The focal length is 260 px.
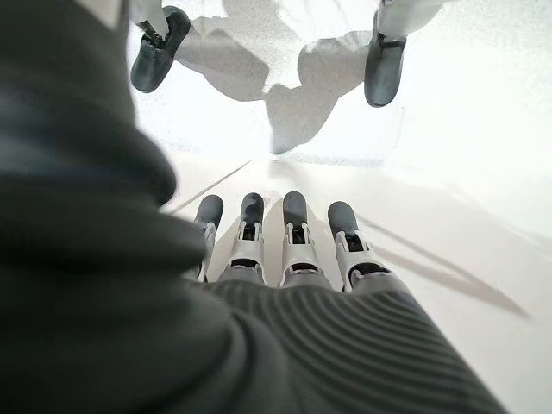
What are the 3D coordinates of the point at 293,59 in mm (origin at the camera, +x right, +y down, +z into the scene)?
(77, -286, 489)

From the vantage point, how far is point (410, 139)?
0.49 metres

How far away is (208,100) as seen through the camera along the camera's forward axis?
21.01 inches

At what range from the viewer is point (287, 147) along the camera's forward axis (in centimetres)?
52.3

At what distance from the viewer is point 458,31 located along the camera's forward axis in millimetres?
440

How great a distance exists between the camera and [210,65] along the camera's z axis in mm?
521

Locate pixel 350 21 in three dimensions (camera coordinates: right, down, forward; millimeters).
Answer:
(173, -333, 452)

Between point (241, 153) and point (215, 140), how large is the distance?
0.213ft

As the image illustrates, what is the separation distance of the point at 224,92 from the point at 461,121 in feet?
1.50

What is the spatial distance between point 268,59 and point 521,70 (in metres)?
0.46

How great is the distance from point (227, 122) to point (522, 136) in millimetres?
558

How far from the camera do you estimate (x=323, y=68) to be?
1.587 feet

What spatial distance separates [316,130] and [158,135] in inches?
13.56

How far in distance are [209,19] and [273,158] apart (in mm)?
299

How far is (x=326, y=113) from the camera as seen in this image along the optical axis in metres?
0.50

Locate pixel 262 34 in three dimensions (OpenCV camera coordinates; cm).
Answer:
(1.8, -33.5, 48.8)

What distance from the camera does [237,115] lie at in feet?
1.73

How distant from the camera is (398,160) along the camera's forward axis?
49.7cm
